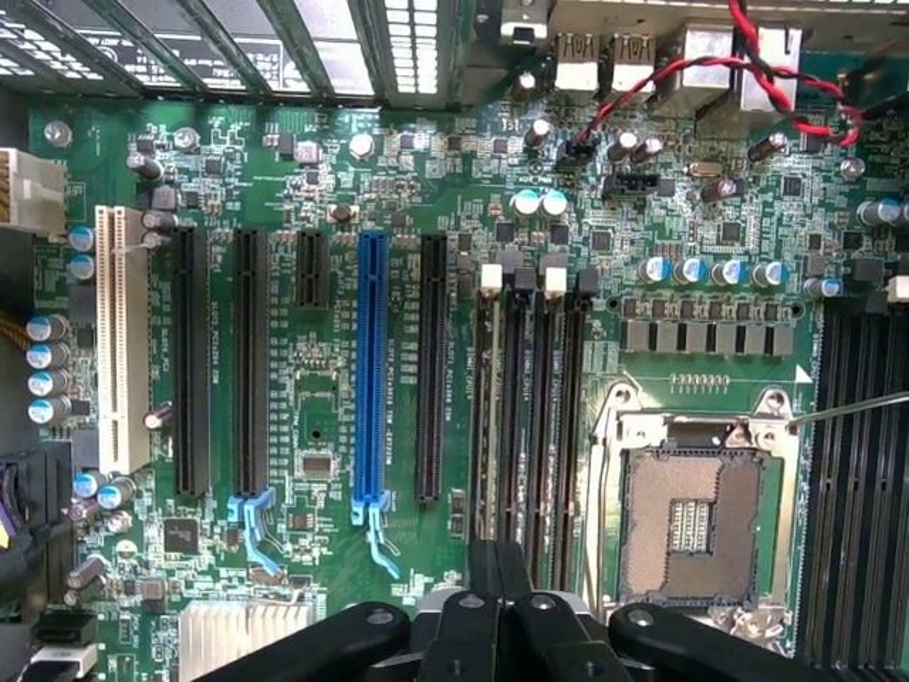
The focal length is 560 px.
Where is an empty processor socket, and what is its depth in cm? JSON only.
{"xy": [693, 510], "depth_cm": 20.5}
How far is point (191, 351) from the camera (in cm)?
18.9
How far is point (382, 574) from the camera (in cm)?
20.4
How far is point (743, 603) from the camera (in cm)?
20.7
